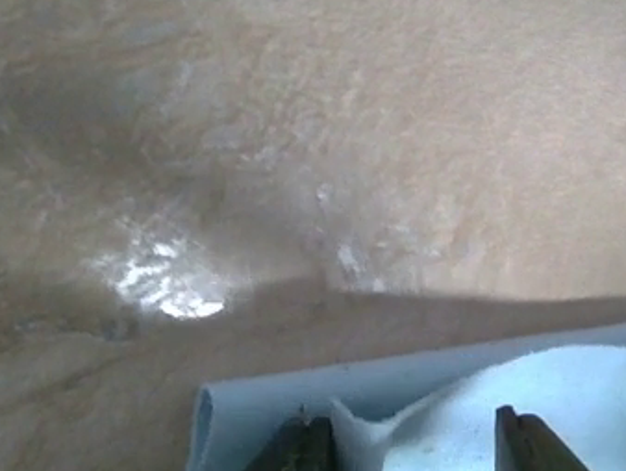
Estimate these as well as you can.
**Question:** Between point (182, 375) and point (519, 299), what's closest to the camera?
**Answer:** point (182, 375)

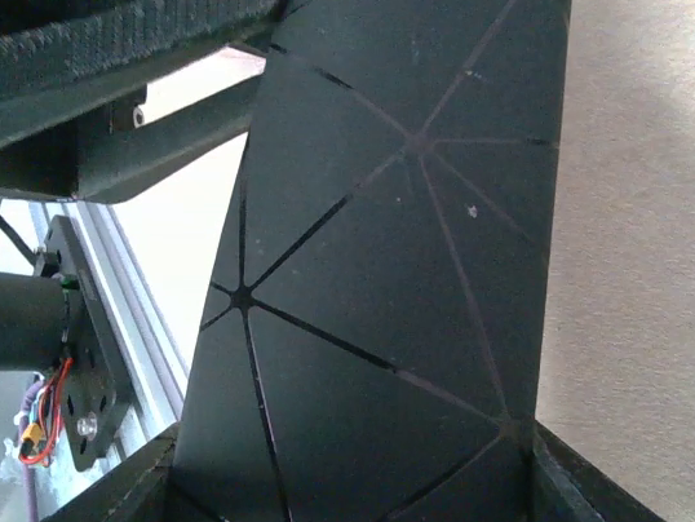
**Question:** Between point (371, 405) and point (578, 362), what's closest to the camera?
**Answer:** point (371, 405)

